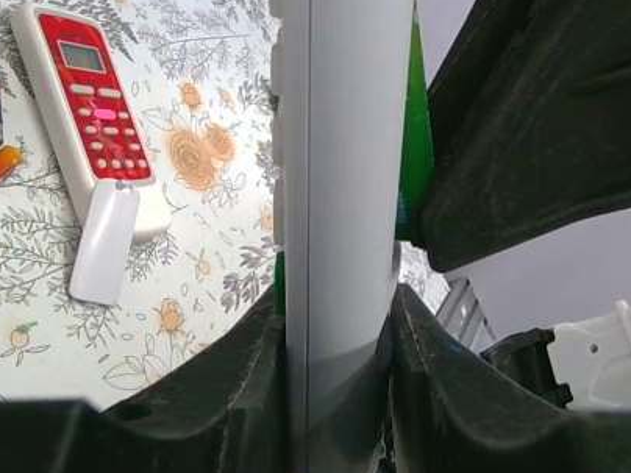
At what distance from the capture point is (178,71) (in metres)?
0.438

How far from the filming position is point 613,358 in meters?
0.430

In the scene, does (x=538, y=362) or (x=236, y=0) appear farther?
(x=236, y=0)

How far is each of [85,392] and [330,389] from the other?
21.0cm

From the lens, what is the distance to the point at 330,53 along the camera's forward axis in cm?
8.0

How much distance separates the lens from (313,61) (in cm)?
8.0

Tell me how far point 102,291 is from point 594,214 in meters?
0.252

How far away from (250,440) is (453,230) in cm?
4.7

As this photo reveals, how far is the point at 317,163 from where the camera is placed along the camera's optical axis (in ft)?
0.285

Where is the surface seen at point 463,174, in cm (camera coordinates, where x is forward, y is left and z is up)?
(9.7, -2.4, 1.0)

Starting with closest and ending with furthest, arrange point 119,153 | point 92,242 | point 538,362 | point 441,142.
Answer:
1. point 441,142
2. point 92,242
3. point 119,153
4. point 538,362

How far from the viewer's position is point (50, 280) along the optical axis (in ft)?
0.944

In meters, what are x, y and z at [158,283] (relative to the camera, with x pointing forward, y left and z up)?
(0.345, 0.086, -0.026)

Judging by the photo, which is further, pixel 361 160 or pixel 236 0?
pixel 236 0

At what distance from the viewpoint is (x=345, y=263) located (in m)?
0.095

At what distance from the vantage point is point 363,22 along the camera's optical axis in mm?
78

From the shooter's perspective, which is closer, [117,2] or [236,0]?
[117,2]

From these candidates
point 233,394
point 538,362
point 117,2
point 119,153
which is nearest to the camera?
point 233,394

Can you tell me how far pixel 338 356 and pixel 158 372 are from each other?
0.238 m

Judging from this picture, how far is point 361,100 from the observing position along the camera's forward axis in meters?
0.083

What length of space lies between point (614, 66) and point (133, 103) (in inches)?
13.13

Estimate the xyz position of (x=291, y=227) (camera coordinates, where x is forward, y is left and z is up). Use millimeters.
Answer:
(93, 4, 1)

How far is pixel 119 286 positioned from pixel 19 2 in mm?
166
